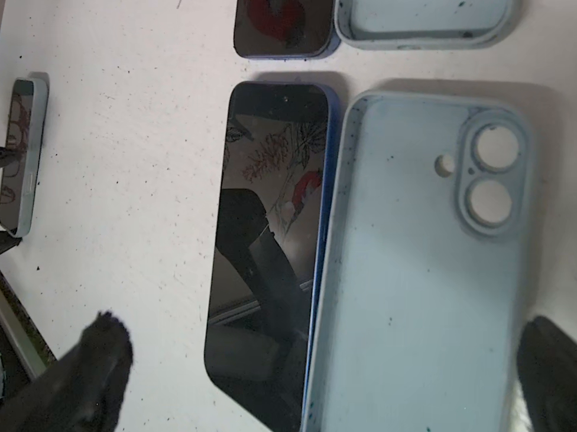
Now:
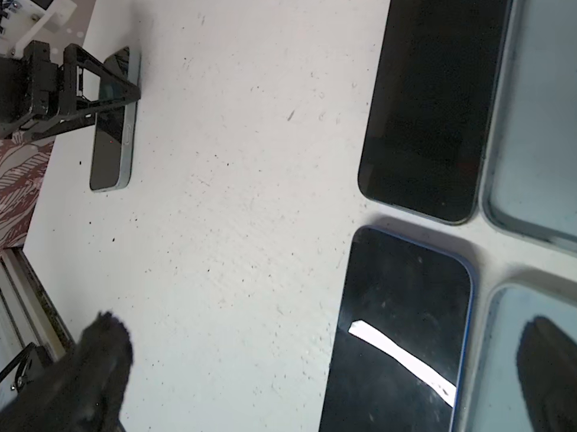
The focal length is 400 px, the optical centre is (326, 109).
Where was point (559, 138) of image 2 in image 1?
out of view
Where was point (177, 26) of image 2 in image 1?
out of view
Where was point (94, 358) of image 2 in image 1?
on the gripper
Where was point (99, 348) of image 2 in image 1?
on the gripper
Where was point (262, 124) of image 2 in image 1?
[155, 21]
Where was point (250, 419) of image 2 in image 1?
[158, 315]
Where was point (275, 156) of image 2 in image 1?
[168, 48]
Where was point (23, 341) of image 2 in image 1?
out of view
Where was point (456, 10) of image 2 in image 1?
out of view
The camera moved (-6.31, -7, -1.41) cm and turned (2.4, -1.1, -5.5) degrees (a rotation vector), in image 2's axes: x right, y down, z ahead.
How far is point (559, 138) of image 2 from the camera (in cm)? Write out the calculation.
Match in image 1: out of view, so can't triangulate
Estimated depth ≈ 18.2 cm
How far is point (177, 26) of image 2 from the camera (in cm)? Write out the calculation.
Match in image 1: out of view, so can't triangulate
Estimated depth ≈ 41.4 cm
